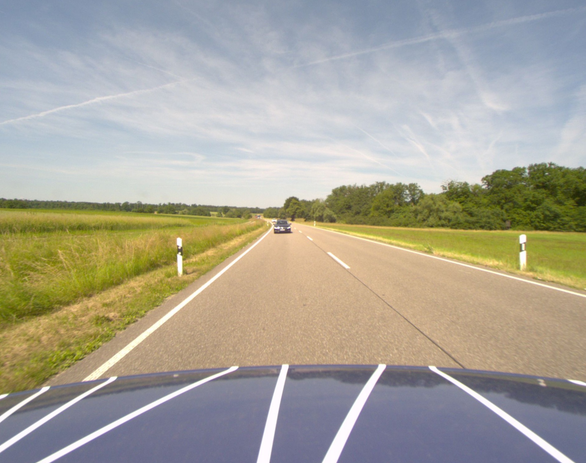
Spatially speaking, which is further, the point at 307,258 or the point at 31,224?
the point at 31,224

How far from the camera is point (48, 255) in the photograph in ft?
27.9

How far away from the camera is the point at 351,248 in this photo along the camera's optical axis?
1527 centimetres

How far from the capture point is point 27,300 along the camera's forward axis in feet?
16.6

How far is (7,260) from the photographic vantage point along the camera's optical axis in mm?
6775

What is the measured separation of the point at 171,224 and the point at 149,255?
26386 mm

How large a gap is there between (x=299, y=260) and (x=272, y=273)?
244cm

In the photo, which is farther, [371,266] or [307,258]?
[307,258]

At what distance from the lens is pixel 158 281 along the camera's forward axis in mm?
7769

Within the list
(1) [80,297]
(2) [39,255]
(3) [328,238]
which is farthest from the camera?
(3) [328,238]

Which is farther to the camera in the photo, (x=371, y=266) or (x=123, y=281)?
(x=371, y=266)

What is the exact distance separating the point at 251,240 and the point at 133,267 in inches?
512

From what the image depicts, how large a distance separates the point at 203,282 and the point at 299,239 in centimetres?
1414

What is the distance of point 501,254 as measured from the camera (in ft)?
63.4

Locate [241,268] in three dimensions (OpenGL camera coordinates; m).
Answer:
(-1.75, -1.26, -9.82)

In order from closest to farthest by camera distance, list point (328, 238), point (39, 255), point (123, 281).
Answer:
1. point (123, 281)
2. point (39, 255)
3. point (328, 238)

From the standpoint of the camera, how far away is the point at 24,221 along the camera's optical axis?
47.4ft

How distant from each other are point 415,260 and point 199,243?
10.8 meters

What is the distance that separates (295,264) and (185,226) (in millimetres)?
27709

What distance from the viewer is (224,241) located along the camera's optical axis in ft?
64.9

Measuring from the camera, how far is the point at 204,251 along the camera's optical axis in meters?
14.9

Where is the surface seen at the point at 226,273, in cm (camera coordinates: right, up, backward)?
(-210, -133, -908)

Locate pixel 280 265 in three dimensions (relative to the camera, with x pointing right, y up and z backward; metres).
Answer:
(-0.45, -1.21, -10.20)
